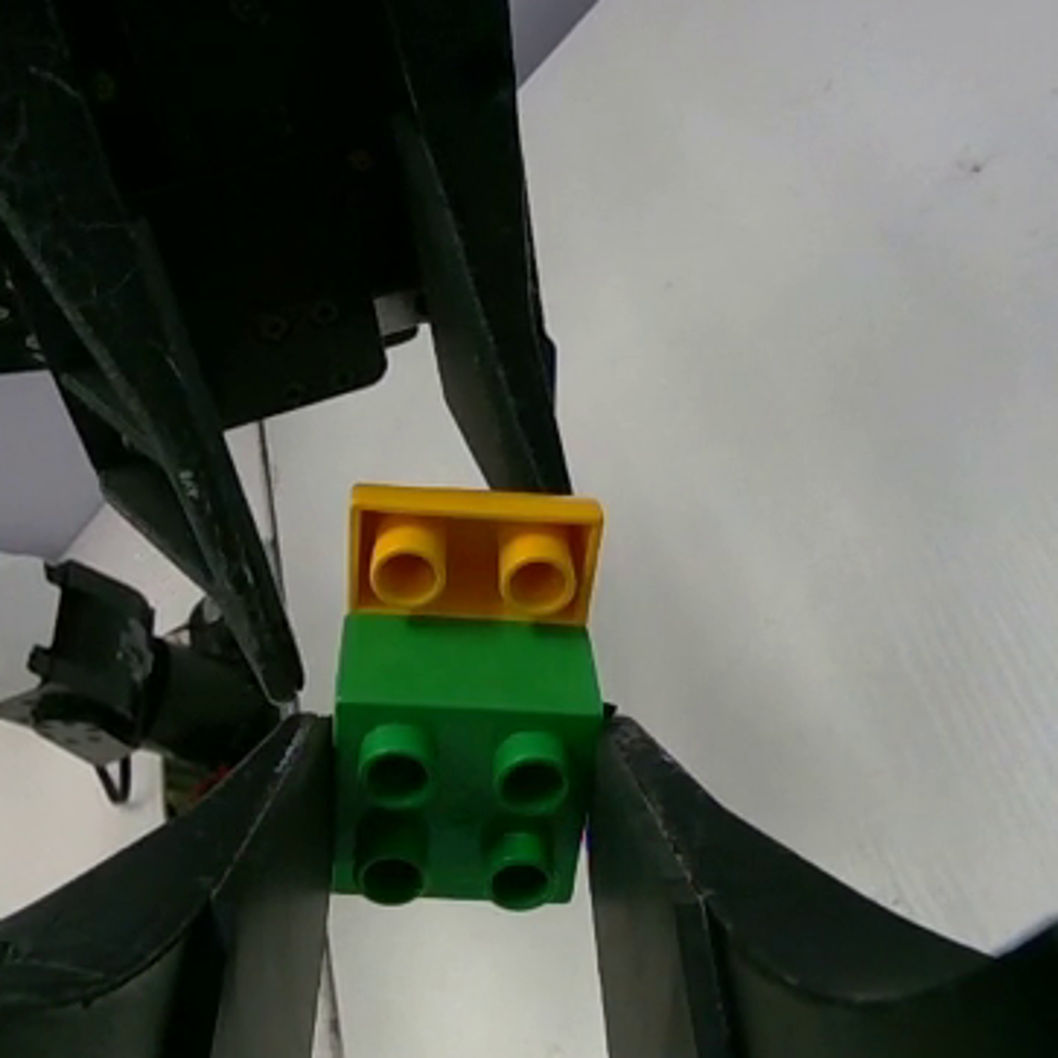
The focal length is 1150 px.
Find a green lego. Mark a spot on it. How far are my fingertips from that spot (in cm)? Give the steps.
Where the fingertips would meet: at (459, 736), depth ~ 14.9 cm
Green lego: at (464, 718), depth ~ 13.4 cm
Forward = object depth - fingertip depth = 13.4 - 14.9 = -1.5 cm
Right of the fingertips ~ 0.1 cm
Down from the fingertips ~ -0.4 cm
Straight-line distance = sqrt(forward**2 + right**2 + down**2) = sqrt((-1.5)**2 + 0.1**2 + (-0.4)**2) = 1.6 cm
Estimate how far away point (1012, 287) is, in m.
0.39
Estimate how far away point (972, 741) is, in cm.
35.0
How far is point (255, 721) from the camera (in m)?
0.65
